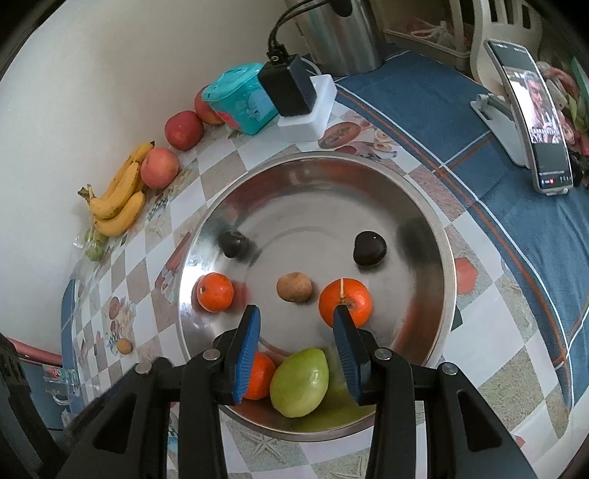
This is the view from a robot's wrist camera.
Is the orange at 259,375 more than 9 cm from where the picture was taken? yes
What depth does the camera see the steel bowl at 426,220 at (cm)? 13.8 cm
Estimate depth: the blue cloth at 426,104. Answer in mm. 214 mm
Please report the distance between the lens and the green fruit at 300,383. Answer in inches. 5.0 in
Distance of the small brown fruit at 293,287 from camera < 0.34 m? yes
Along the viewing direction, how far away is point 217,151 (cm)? 32.3 cm
